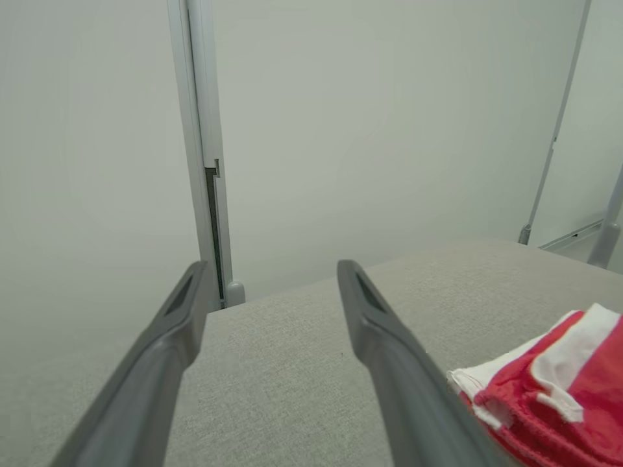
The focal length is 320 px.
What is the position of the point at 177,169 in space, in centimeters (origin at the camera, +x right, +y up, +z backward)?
(-24.3, 11.6, -56.3)

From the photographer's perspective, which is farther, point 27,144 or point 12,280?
point 12,280

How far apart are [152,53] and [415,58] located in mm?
547

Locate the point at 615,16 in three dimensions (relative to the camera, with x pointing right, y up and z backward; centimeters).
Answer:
(92.1, 65.9, -100.8)

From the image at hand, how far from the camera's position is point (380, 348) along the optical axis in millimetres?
74

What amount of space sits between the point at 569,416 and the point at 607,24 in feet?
4.313

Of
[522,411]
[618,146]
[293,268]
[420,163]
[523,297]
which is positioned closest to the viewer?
[522,411]

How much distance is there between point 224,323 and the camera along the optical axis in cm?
34.8

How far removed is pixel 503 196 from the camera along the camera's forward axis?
43.40 inches

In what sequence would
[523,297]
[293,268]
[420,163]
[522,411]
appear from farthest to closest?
1. [420,163]
2. [293,268]
3. [523,297]
4. [522,411]

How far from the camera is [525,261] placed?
20.46 inches

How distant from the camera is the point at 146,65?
19.23 inches

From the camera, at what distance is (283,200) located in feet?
2.242

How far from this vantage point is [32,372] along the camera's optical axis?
0.884 feet

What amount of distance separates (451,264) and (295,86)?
1.391ft

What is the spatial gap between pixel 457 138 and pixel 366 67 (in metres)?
0.356

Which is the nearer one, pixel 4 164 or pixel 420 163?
pixel 4 164

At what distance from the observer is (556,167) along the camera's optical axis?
1131 mm

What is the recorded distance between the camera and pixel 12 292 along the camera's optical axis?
0.474 metres

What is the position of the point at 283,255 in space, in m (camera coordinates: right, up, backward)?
(-0.064, -0.051, -0.730)

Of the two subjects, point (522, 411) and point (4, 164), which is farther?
point (4, 164)

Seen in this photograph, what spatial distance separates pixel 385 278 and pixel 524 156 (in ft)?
2.983

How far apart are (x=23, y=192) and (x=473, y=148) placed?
1.037 metres
